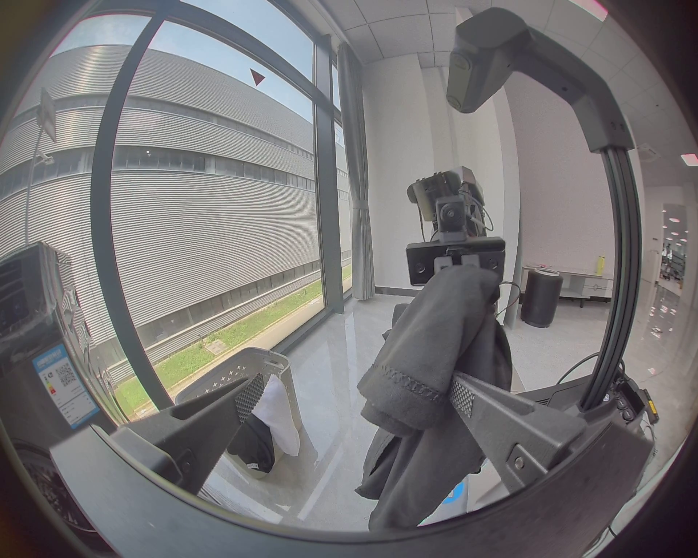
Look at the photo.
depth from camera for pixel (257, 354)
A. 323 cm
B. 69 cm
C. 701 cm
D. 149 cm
B

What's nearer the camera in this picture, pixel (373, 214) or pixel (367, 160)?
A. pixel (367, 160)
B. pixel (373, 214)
A

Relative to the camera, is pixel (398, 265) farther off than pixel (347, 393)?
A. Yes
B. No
A

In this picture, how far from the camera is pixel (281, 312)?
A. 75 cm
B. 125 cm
B

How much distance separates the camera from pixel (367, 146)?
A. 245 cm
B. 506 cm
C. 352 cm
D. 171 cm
D

